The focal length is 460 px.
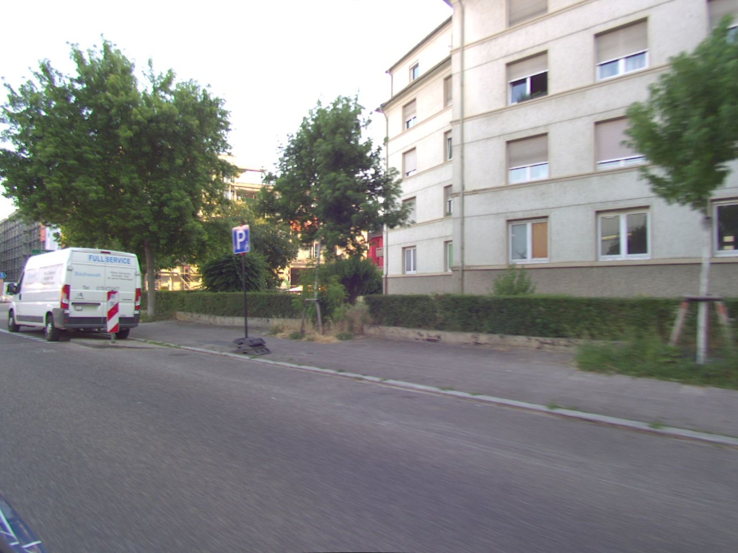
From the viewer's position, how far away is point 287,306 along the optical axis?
15568 millimetres

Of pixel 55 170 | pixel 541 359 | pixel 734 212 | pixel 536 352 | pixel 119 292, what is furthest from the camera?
pixel 734 212

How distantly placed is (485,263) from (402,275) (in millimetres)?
11478

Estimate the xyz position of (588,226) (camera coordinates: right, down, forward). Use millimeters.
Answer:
(7583, -1677, 16038)

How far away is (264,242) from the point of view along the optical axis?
37.4m

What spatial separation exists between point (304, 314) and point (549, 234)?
9.39m

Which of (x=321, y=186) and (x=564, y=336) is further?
(x=321, y=186)

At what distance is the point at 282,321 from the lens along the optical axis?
13713mm

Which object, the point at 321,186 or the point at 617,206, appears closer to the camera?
the point at 321,186

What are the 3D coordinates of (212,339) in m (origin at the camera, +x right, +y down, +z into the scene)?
(-4.57, 1.79, 13.39)

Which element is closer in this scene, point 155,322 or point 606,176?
point 606,176

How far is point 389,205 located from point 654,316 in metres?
6.53

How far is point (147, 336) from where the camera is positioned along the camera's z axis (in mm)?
14444

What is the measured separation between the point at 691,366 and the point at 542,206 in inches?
418

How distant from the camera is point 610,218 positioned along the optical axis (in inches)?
743

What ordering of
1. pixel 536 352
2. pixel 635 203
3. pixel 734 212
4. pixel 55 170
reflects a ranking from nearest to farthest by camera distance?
1. pixel 536 352
2. pixel 635 203
3. pixel 55 170
4. pixel 734 212

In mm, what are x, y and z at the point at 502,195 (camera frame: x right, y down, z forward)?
(5196, -3082, 18050)

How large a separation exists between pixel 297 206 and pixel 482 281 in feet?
29.6

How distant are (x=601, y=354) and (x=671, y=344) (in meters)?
1.08

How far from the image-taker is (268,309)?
1618cm

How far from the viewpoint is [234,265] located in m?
24.7

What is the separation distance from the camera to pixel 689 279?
1417 centimetres

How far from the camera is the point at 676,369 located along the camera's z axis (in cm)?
726
